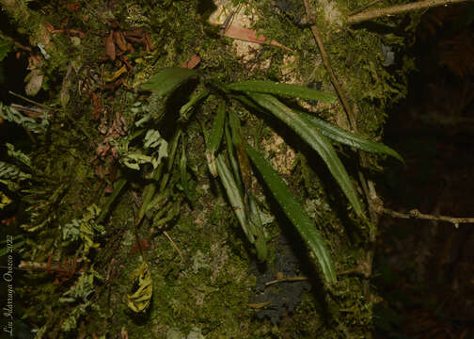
1. Is the rosette of fronds @ (245,154)'s width under 32cm? (Y/N)
Y.
2. Identify the larger of the long strap-shaped frond @ (294,213) and the fallen leaf @ (250,36). Tell me briefly.
The long strap-shaped frond, I'd say.
3. Edge to edge, how wide is the long strap-shaped frond @ (294,213)? Answer in a sentence.
It measures about 1.5cm.
4. camera to the fallen leaf @ (250,36) distance pls
Answer in a sentence.
That's 31.2cm.
